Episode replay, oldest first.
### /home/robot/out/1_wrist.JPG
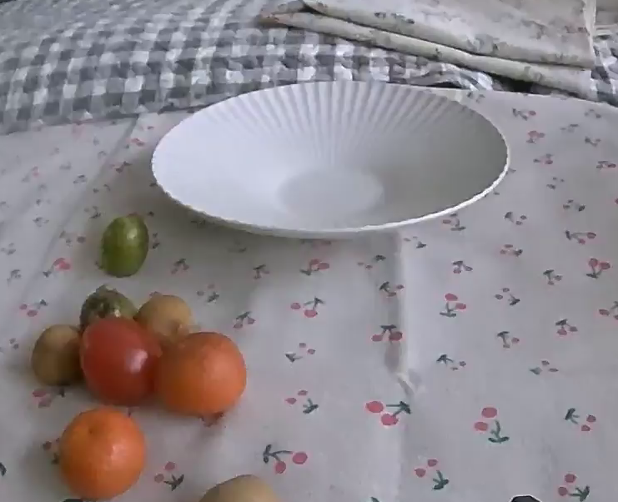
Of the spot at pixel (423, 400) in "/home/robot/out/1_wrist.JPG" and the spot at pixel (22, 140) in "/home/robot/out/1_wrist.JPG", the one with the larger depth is the spot at pixel (22, 140) in "/home/robot/out/1_wrist.JPG".
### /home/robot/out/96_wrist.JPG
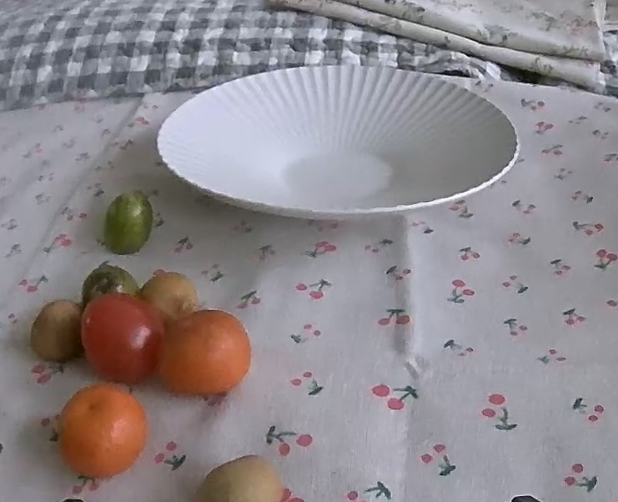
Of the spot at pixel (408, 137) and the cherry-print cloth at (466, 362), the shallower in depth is the cherry-print cloth at (466, 362).
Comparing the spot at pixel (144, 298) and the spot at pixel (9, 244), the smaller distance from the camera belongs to the spot at pixel (144, 298).
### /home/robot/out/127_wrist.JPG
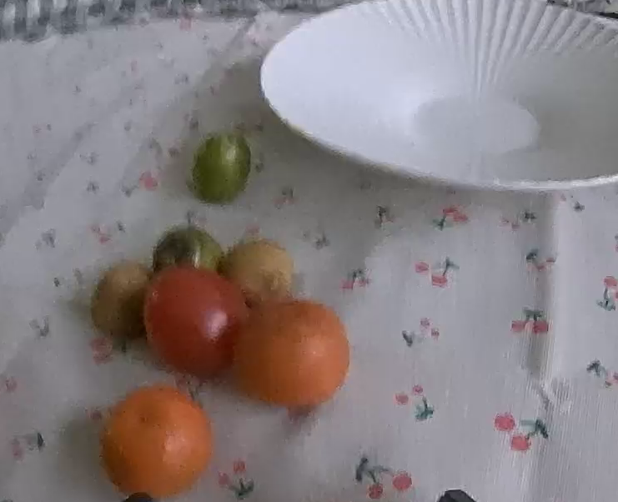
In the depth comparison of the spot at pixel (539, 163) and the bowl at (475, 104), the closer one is the spot at pixel (539, 163).
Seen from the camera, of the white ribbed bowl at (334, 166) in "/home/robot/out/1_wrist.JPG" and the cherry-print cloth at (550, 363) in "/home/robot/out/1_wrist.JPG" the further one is the white ribbed bowl.
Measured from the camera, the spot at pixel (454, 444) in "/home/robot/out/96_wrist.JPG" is nine inches away.
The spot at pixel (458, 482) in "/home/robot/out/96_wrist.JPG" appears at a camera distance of eight inches.
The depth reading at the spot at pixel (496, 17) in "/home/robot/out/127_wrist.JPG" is fourteen inches.
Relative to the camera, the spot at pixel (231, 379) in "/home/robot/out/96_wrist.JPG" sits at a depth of nine inches.
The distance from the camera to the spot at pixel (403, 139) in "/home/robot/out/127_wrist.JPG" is twelve inches.
